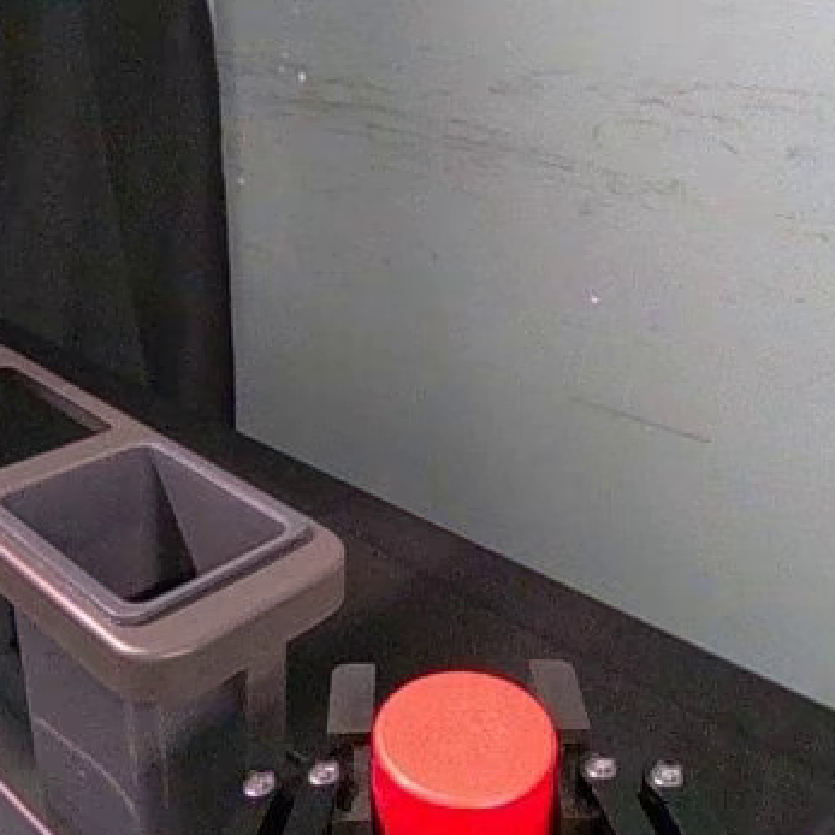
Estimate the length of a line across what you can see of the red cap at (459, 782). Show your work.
Physical size ~ 2.6 cm
Edge pixels: (371, 782), (559, 782)
Size in pixels = 559 - 371 = 188 px
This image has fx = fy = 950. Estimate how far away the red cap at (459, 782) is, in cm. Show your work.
Distance from the camera = focal length * physical size / size in pixels = 950 * 2.6 / 188 = 13.1 cm
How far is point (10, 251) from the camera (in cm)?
93.8
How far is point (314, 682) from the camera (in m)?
0.407
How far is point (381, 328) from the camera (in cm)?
90.9
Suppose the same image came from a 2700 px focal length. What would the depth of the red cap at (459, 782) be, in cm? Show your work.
Distance from the camera = focal length * physical size / size in pixels = 2700 * 2.6 / 188 = 37.3 cm
